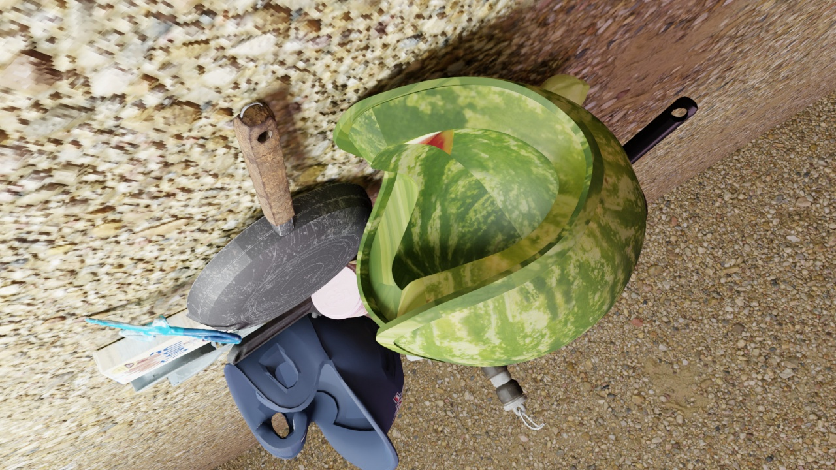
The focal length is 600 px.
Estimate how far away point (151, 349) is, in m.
0.639
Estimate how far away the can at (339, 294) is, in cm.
73.1
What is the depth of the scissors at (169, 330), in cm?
55.4
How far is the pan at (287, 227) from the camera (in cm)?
51.0
